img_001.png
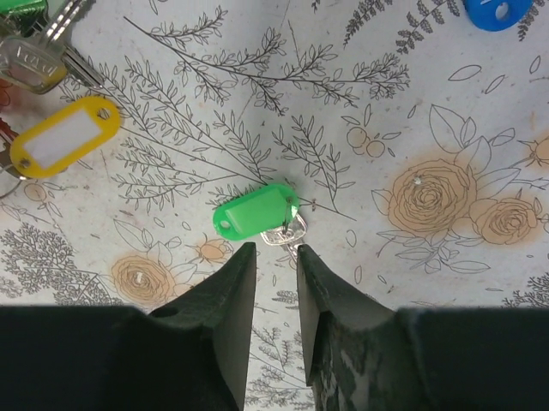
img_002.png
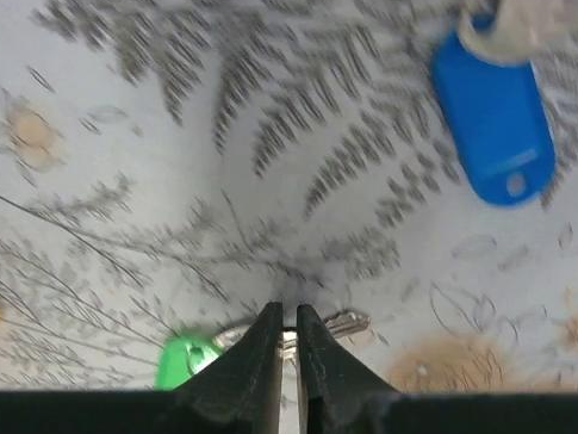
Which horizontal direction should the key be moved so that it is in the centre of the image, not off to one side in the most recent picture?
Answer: left
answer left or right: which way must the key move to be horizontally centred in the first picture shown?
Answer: right
